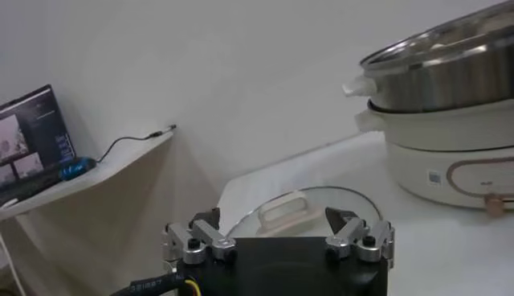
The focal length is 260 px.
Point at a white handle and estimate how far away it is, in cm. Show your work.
Position in the image: (361, 88)
Edges: (342, 86), (376, 85)
Apparent size = sqrt((376 - 342)^2 + (86 - 85)^2) = 34 px
Physical size: about 5.1 cm
Distance from the camera = focal length * physical size / apparent size = 260 * 5.1 / 34 = 39.0 cm
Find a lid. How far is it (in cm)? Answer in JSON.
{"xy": [291, 215], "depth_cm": 44.3}
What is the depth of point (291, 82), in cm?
72.3
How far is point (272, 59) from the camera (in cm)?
70.7
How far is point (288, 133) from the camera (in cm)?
76.8
